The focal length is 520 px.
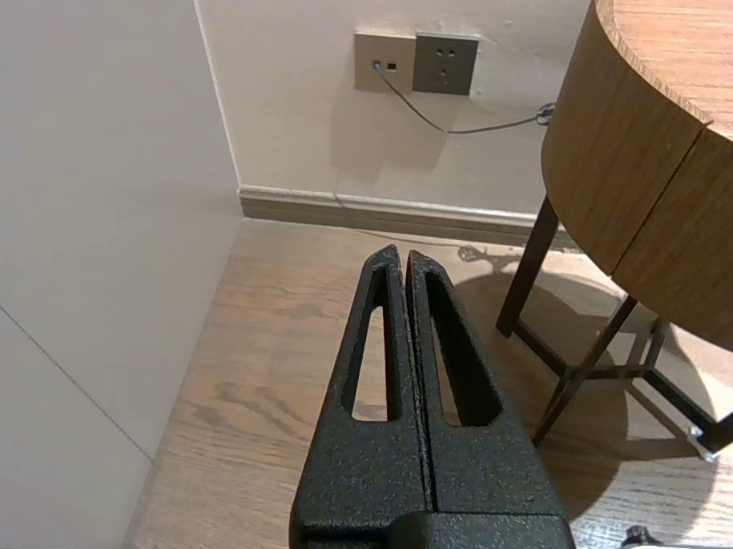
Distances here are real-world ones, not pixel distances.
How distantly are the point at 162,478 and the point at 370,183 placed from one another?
0.618 m

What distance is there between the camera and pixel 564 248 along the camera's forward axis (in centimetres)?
105.3

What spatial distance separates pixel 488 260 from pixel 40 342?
766 mm

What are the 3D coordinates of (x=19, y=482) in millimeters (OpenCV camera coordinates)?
(-350, 210, 516)

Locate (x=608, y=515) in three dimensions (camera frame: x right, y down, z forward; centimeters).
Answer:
(34.6, 34.6, 74.2)

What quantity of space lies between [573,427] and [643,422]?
11.2cm

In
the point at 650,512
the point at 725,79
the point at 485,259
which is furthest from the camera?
the point at 485,259

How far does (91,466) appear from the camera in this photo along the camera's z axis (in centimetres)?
64.7

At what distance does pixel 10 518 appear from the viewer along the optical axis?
0.510 metres

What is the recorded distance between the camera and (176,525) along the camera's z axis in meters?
0.753

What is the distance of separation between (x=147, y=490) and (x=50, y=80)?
0.598 meters

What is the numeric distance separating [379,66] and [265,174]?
337 mm

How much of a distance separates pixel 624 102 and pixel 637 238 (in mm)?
102

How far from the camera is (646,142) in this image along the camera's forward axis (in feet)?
1.170

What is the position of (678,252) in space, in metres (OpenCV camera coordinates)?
(0.224, -0.016, 0.376)

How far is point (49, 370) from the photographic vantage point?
545 mm

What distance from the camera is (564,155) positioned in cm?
44.8

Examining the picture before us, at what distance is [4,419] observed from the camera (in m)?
0.483

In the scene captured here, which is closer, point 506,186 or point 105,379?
point 105,379

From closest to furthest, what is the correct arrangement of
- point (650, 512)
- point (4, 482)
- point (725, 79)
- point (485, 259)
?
point (725, 79) → point (4, 482) → point (650, 512) → point (485, 259)

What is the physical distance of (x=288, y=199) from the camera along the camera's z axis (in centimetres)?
106.7

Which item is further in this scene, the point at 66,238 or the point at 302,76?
the point at 302,76

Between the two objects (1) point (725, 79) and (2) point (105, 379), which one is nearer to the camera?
(1) point (725, 79)
